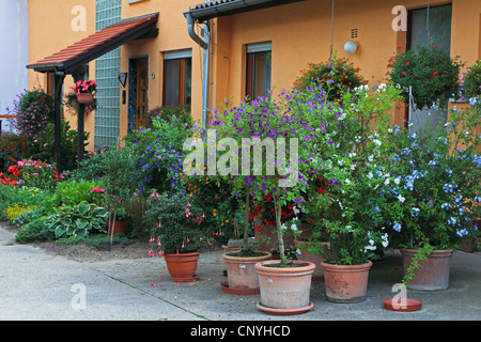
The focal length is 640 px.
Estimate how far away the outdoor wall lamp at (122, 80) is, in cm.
1518.8
